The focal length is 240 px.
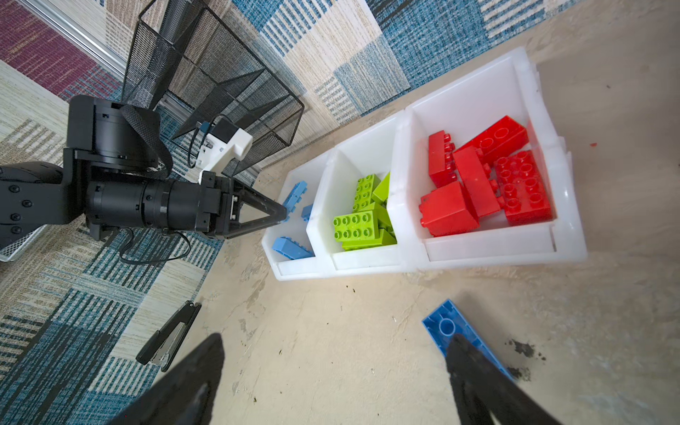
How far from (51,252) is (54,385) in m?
0.274

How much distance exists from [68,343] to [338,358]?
0.686 meters

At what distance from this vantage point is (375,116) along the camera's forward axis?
49.9 centimetres

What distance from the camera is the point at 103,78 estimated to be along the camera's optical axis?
65.0cm

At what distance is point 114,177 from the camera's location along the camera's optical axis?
0.256 metres

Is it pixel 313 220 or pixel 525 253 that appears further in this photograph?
pixel 313 220

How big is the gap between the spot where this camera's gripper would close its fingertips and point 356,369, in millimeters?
198

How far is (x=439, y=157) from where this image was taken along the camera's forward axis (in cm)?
28.1

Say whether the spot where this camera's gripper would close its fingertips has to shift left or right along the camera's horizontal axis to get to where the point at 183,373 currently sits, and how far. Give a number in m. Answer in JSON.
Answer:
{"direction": "left", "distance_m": 0.044}

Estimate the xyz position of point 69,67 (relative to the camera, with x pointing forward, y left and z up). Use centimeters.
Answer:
(60.5, 67.5, 33.8)

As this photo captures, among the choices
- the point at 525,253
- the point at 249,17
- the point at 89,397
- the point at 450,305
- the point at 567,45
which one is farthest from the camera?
the point at 89,397

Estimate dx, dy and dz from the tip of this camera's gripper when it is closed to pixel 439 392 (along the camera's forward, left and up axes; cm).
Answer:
(10.6, -8.8, -9.3)

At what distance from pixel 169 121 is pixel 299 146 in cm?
41.4

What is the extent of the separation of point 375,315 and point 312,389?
0.111 m

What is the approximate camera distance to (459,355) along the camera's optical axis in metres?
0.085

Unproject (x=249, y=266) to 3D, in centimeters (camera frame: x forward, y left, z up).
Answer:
(54.8, 19.9, -12.1)

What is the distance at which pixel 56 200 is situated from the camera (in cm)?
22.0

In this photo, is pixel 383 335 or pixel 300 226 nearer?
pixel 383 335

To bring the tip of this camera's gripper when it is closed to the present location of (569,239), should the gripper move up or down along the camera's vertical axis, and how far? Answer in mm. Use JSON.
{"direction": "up", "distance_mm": 31}

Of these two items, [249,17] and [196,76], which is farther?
[196,76]

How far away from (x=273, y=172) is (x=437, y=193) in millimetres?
623

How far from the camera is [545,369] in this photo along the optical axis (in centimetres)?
16.7

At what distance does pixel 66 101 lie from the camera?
0.593m

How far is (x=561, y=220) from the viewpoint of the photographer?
0.162m

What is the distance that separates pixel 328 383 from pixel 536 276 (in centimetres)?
23.1

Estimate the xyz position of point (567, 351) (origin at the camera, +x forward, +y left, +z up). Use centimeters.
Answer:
(16.5, -16.0, -9.1)

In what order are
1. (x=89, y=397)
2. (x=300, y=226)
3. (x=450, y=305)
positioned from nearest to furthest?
(x=450, y=305), (x=300, y=226), (x=89, y=397)
